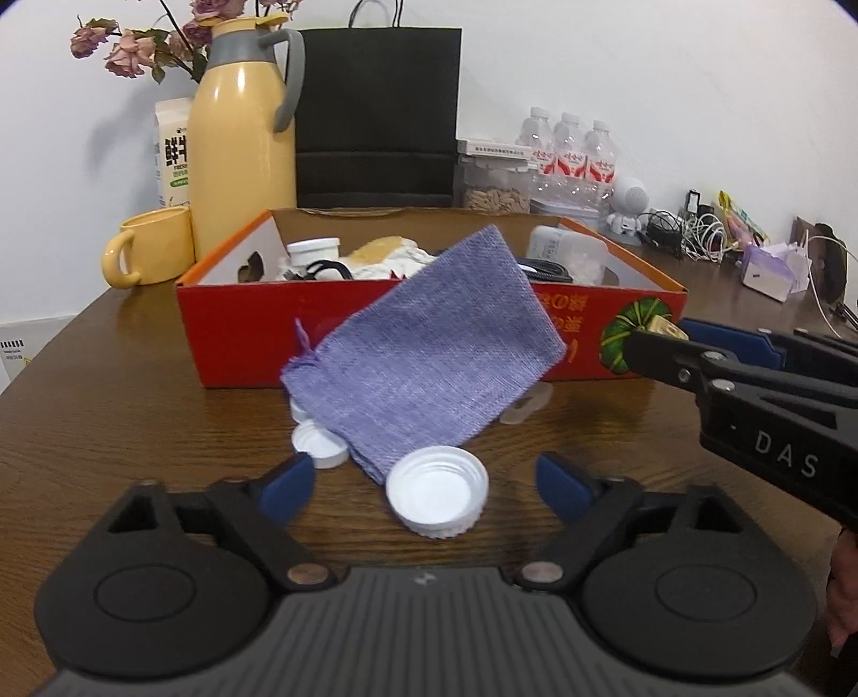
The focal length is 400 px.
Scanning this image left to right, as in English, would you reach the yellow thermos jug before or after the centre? before
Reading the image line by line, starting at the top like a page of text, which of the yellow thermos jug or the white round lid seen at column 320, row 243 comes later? the white round lid
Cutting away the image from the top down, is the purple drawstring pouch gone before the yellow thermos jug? no
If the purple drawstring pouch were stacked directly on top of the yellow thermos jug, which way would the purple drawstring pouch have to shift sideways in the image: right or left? left
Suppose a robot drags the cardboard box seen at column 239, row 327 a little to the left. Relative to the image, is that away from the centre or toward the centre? away from the centre
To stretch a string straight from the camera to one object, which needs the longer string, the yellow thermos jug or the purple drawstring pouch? the yellow thermos jug
